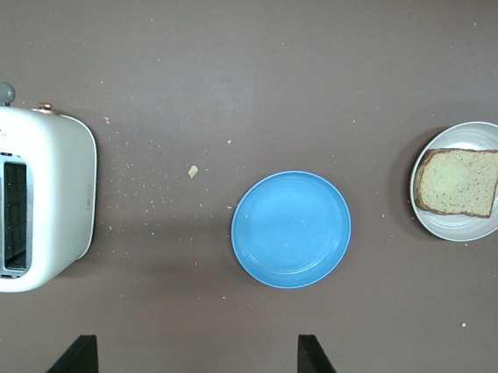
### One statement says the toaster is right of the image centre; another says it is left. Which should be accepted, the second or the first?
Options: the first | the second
the second

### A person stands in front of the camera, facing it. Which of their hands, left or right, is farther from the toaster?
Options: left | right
left

